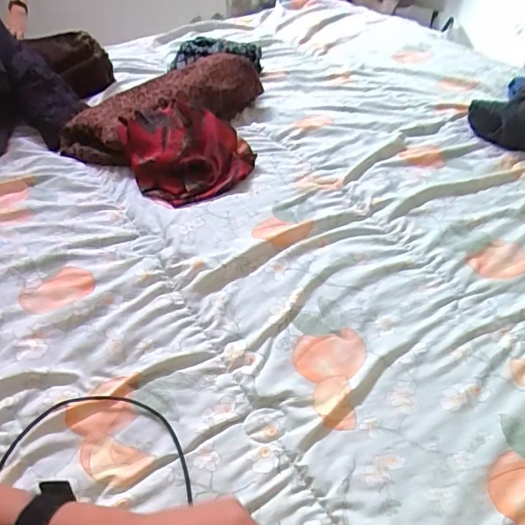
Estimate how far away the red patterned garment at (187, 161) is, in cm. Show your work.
Edge pixels: (135, 181), (249, 145)
Physical size ≈ 24.6 cm
Apparent size = √((249 - 135)² + (181 - 145)²) = 120 px
Focal length ≈ 470 px
Distance from the camera = focal length · physical size / apparent size = 470 · 24.6 / 120 = 96.3 cm
